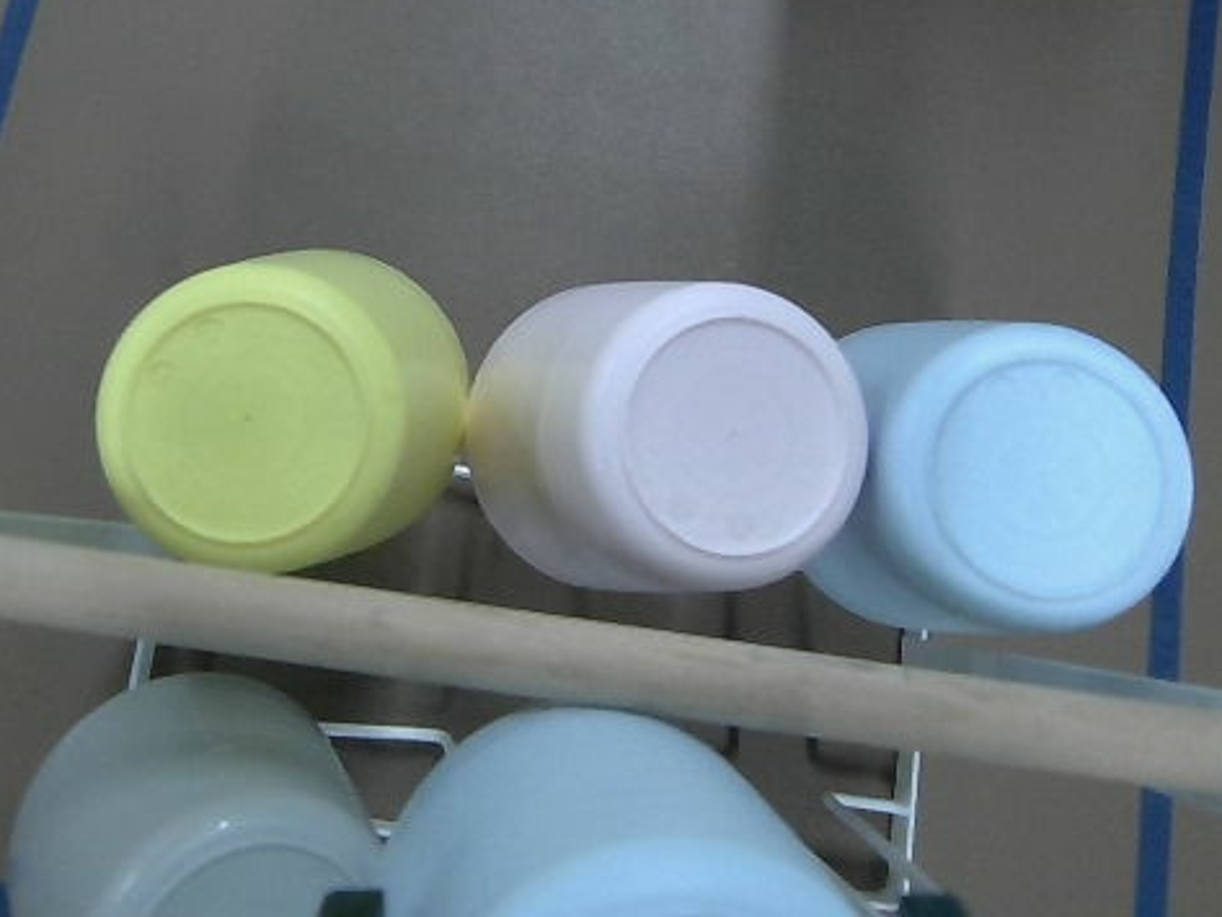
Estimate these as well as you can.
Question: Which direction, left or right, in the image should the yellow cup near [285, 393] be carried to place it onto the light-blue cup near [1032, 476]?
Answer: right

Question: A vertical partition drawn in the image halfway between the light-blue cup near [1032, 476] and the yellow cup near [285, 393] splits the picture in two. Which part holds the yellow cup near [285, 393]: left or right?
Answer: left

